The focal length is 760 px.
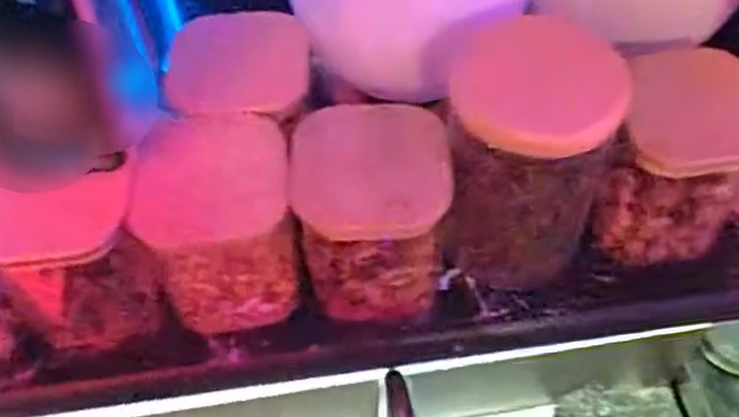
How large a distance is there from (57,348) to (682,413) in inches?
21.39

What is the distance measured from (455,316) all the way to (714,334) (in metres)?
0.345

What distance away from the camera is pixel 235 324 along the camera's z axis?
441 mm

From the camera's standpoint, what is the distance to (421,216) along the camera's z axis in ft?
1.262

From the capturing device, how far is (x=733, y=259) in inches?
18.36

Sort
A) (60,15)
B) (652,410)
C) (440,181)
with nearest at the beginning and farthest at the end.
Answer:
(60,15)
(440,181)
(652,410)

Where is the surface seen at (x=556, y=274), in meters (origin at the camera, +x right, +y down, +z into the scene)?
(0.113, 0.040, 0.454)

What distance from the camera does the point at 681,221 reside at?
457 millimetres

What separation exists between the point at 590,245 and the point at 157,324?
264mm

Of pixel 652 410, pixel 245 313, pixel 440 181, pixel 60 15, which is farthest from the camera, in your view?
pixel 652 410

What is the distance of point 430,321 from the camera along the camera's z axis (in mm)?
465

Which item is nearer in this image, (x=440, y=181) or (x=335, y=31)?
(x=440, y=181)

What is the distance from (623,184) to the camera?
1.499 ft

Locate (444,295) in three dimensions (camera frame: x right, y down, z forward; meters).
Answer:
(0.046, 0.054, 0.468)

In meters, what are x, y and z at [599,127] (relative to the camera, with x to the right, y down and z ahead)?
(0.111, -0.039, 0.363)

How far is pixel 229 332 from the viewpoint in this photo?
44.4 cm

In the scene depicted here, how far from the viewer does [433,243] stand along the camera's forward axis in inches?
17.53

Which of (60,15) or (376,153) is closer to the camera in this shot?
(60,15)

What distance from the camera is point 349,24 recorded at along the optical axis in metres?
0.474

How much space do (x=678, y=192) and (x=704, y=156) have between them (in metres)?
0.055

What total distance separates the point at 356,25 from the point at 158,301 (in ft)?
0.680

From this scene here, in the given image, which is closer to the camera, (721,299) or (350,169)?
(350,169)

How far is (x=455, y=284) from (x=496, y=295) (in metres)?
0.026
